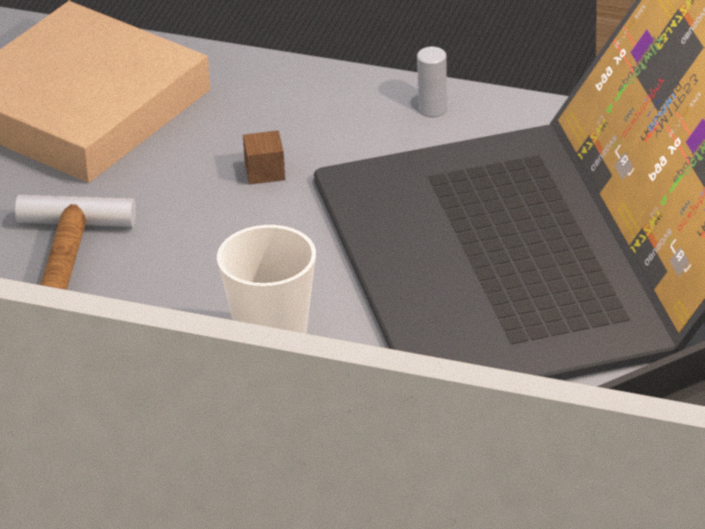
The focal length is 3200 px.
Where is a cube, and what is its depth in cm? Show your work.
Pixel: (263, 157)
Edges: (261, 132), (267, 182)
Apparent span = √((267 - 261)² + (182 - 132)²) = 50 px
Physical span ≈ 4.8 cm
Depth = focal length × physical span / apparent span = 3200 × 4.8 / 50 = 307.2 cm
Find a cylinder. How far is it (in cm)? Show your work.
Pixel: (432, 81)
Edges: (431, 47), (433, 116)
Apparent span = √((433 - 431)² + (116 - 47)²) = 69 px
Physical span ≈ 7.0 cm
Depth = focal length × physical span / apparent span = 3200 × 7.0 / 69 = 324.6 cm
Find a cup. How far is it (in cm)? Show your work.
Pixel: (269, 276)
Edges: (221, 271), (311, 282)
Apparent span = √((311 - 221)² + (282 - 271)²) = 91 px
Physical span ≈ 8.0 cm
Depth = focal length × physical span / apparent span = 3200 × 8.0 / 91 = 281.3 cm
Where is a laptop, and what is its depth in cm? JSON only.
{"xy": [548, 219], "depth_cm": 297.2}
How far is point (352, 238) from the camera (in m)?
2.96
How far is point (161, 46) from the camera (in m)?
3.17
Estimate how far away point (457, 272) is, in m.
2.92
